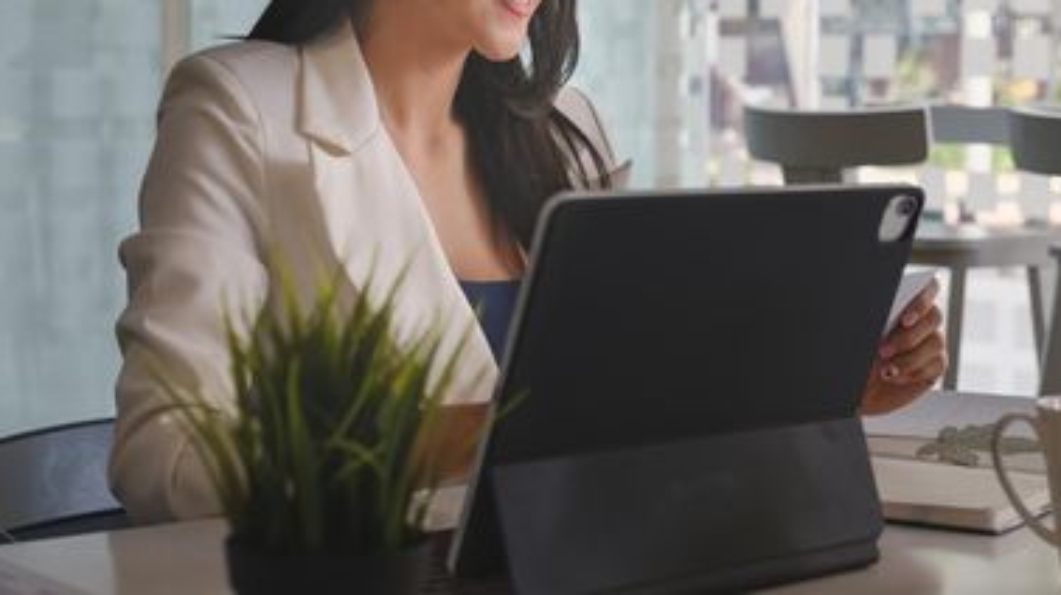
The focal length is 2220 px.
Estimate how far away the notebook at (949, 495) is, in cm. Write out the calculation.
Opposite edges: (875, 481), (1047, 503)
True span ≈ 11.1 cm
Span in the image = √((1047 - 875)² + (503 - 481)²) = 173 px
Depth = focal length · true span / span in the image = 2220 · 11.1 / 173 = 142.4 cm
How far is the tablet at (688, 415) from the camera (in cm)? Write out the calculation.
Opposite edges: (457, 533), (881, 531)
True span ≈ 22.8 cm
Span in the image = √((881 - 457)² + (533 - 531)²) = 424 px
Depth = focal length · true span / span in the image = 2220 · 22.8 / 424 = 119.4 cm
